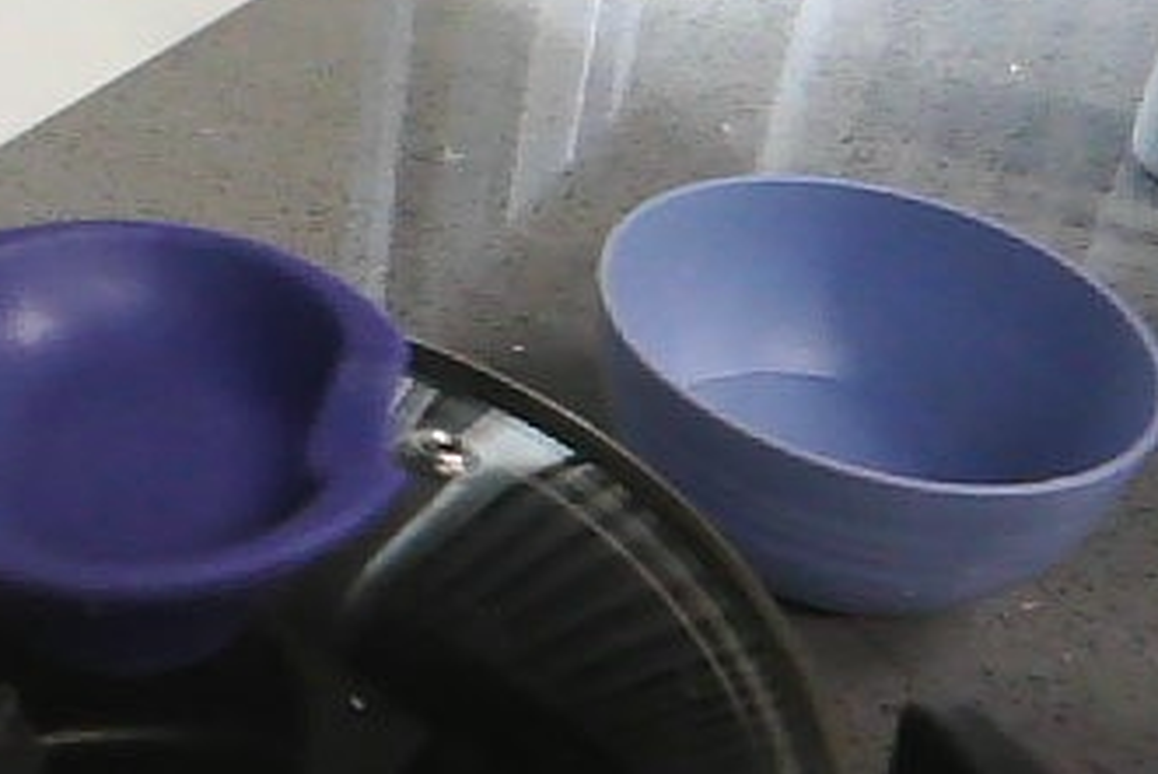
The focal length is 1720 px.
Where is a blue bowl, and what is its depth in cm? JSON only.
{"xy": [879, 387], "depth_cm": 51.9}
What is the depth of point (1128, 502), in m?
0.52
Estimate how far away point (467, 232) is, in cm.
59.3
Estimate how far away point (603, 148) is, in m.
0.66
